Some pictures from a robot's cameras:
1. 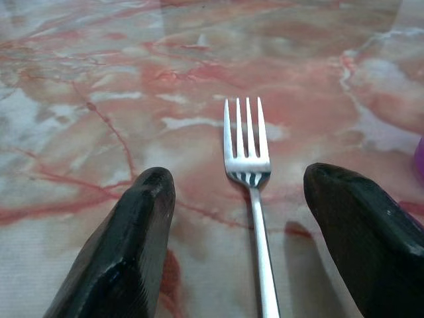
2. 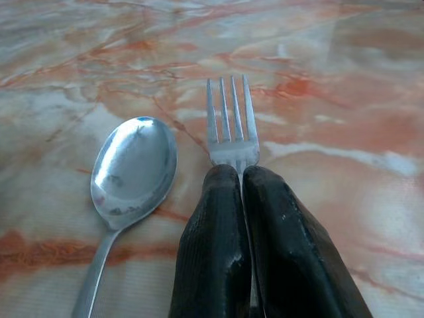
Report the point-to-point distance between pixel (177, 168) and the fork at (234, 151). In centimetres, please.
3.1
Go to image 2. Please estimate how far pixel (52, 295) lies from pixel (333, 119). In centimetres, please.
16.5
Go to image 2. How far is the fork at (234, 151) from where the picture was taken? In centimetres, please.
13.8
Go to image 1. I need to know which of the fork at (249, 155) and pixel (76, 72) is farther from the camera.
pixel (76, 72)
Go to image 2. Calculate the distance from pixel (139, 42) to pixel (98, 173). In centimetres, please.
21.3
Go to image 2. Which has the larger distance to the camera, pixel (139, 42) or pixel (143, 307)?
pixel (139, 42)
